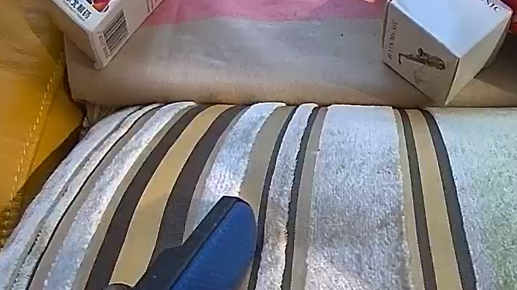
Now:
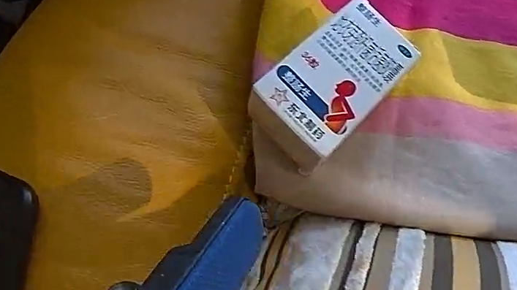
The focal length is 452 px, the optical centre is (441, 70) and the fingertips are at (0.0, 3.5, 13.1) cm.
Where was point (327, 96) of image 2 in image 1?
out of view
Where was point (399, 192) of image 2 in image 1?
[172, 69]
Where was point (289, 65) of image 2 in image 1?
out of view
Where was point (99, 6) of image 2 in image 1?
out of view
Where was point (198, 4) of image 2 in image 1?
out of view
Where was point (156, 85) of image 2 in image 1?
out of view
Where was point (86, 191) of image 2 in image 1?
out of view
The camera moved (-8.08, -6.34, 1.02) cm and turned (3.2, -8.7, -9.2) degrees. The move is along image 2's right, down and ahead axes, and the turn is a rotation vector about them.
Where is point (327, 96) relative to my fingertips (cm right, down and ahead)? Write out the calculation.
In image 1: out of view, so can't triangulate
Depth ≈ 17.5 cm
Right of the camera = (x - centre x) * depth / focal length = (327 - 441) * 17.5 / 452 = -4.4 cm
Down from the camera = (y - centre y) * depth / focal length = (96 - 70) * 17.5 / 452 = 1.0 cm
Offset = (right, down, depth) - fingertips = (-4.4, 1.0, 17.5) - (0.0, 3.5, 13.1) = (-4.4, -2.5, 4.4) cm
Between the fingers? no
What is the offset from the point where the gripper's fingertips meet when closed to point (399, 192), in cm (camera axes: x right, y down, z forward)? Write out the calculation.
In image 1: (172, 69)
Lens distortion: too large to triangulate
Depth ≈ 20.0 cm
Right of the camera = (x - centre x) * depth / focal length = (399 - 441) * 20.0 / 452 = -1.9 cm
Down from the camera = (y - centre y) * depth / focal length = (192 - 70) * 20.0 / 452 = 5.4 cm
Offset = (right, down, depth) - fingertips = (-1.9, 5.4, 20.0) - (0.0, 3.5, 13.1) = (-1.9, 1.9, 6.9) cm
Between the fingers? no
